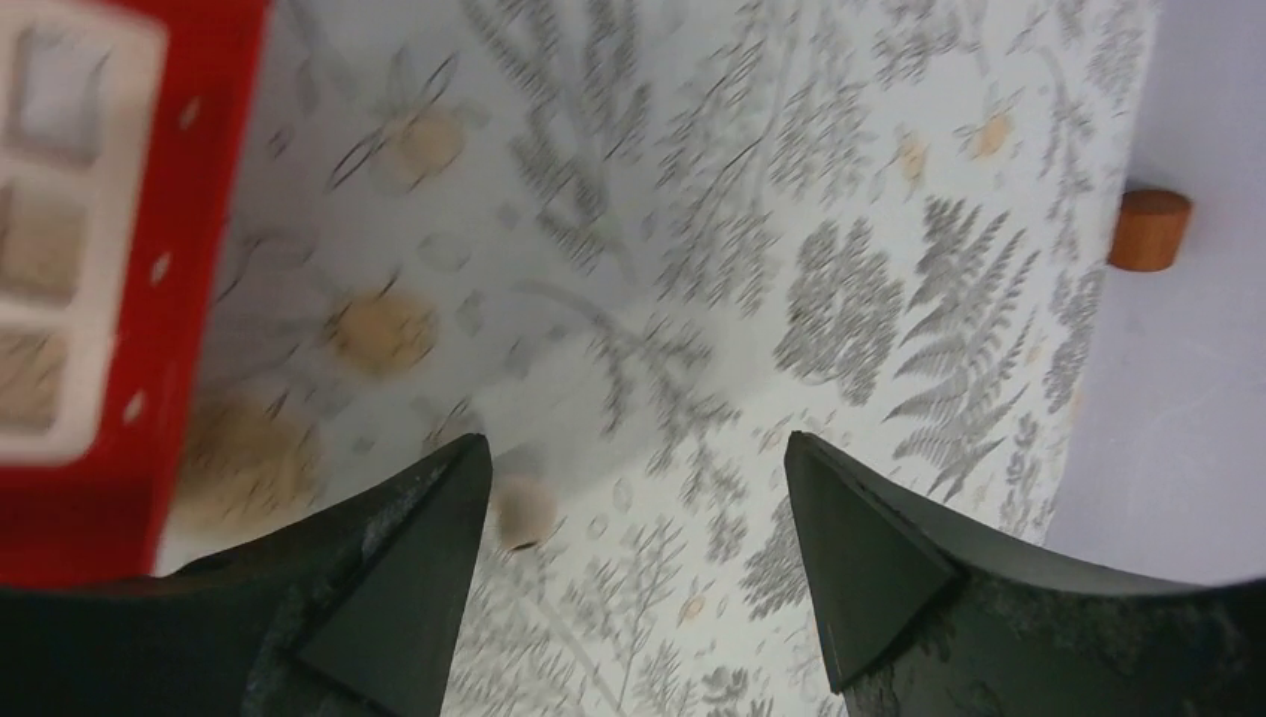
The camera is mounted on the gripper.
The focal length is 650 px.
What distance separates the beige earbud from the camera? [centimetres] -> Looks like 16.5 centimeters.
How much is the width of the beige earbud? [centimetres] -> I'd estimate 1.6 centimeters.
